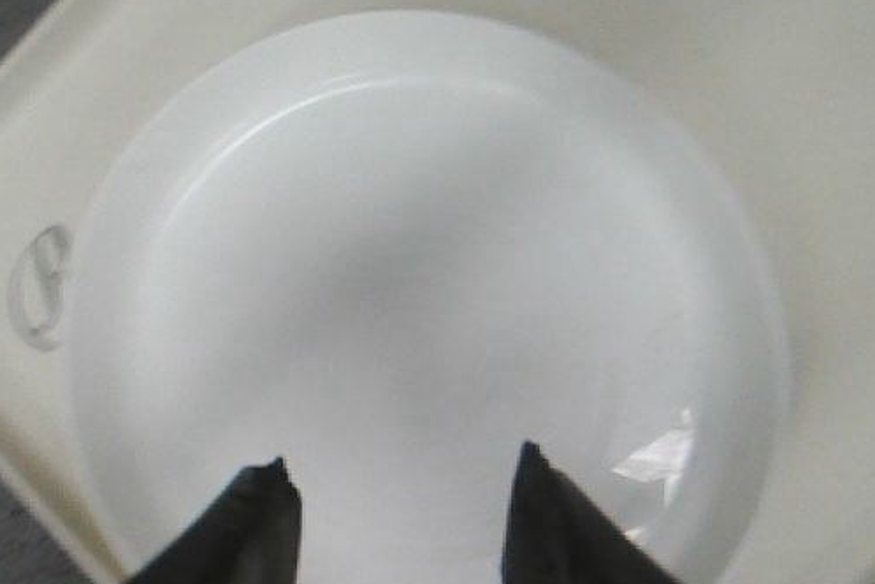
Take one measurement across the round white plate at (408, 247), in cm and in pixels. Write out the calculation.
Physical size ≈ 19.1 cm
Opposite edges: (136, 139), (714, 578)
Apparent size = sqrt((714 - 136)^2 + (578 - 139)^2) = 726 px
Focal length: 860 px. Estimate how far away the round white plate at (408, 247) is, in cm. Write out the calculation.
Distance = focal length * physical size / apparent size = 860 * 19.1 / 726 = 22.6 cm
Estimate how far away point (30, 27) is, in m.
0.263
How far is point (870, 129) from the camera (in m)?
0.225
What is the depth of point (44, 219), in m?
0.255
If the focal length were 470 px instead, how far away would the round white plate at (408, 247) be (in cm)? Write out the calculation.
Distance = focal length * physical size / apparent size = 470 * 19.1 / 726 = 12.4 cm
